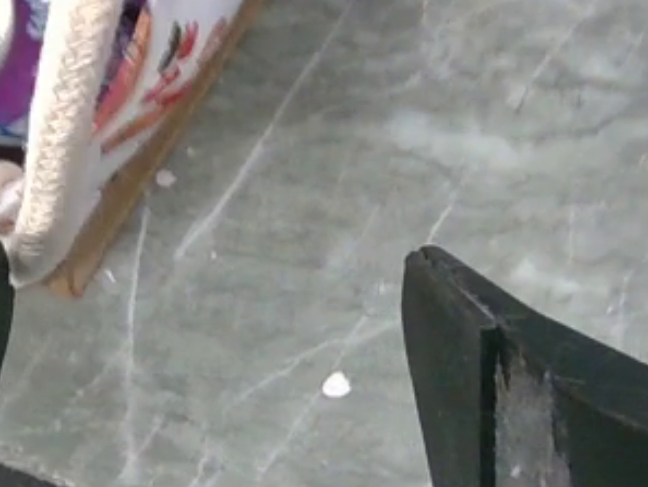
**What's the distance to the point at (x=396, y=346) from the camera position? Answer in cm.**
32.7 cm

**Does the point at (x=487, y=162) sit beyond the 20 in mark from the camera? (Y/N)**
N

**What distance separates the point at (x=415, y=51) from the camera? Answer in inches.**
12.9 in

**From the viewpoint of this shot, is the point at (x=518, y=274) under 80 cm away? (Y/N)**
Y

